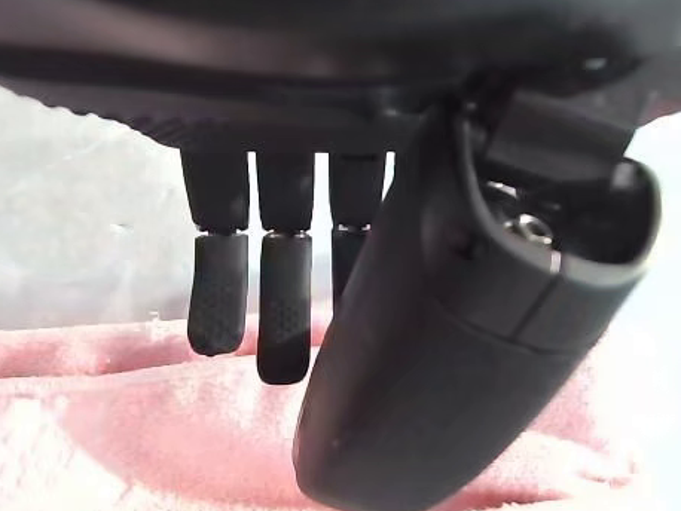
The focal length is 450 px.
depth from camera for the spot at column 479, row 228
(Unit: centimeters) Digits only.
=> 4.9
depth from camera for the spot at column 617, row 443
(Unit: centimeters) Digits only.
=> 21.4
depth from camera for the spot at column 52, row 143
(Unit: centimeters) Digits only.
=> 23.6
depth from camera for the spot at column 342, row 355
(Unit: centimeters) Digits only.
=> 7.0
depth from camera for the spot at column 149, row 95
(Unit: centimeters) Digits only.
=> 6.0
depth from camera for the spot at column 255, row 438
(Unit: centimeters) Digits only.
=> 20.0
